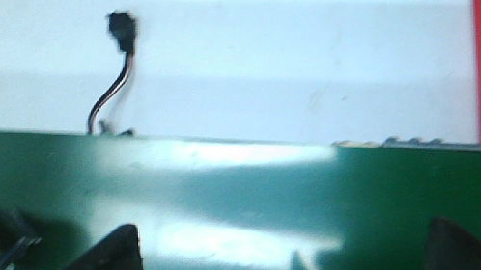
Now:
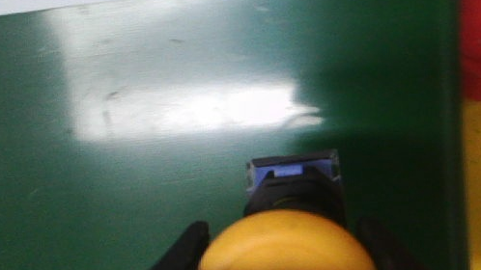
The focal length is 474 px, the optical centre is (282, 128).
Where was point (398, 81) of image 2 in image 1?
[464, 231]
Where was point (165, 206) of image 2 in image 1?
out of view
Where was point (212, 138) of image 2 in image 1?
[323, 250]
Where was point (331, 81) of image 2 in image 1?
[416, 223]
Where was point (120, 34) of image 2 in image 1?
[270, 167]
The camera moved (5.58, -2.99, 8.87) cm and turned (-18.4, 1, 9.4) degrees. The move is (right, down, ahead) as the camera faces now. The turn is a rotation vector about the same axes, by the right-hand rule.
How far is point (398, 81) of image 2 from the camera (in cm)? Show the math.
Same point in image 1: (464, 231)
Lens distortion: small
Without the rotation = (464, 231) rotated by (18.4, -1, -9.4) degrees = (455, 48)
Shift in x = 455 - 398 = 57 px
Pixels from centre = 455 - 282 = 173 px
Depth = (focal length * move right - pixels from centre * move ahead) / shift = (474 * 5.58 - 173 * 8.87) / 57 = (2644.92 - 1534.51) / 57 = 1110.41 / 57 = 19.5 cm
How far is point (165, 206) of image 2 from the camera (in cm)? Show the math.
Same point in image 1: out of view, so can't triangulate
Depth ≈ 21.8 cm
